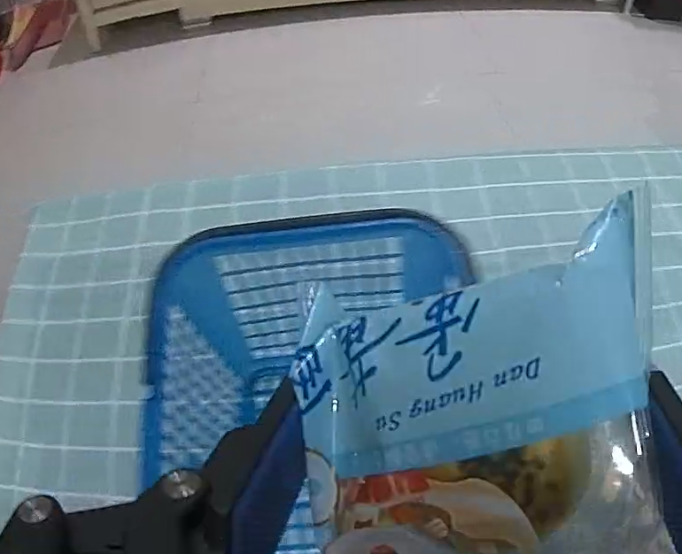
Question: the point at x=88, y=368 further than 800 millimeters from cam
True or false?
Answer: false

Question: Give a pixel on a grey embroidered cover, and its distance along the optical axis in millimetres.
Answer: not in the image

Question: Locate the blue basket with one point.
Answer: x=197, y=276

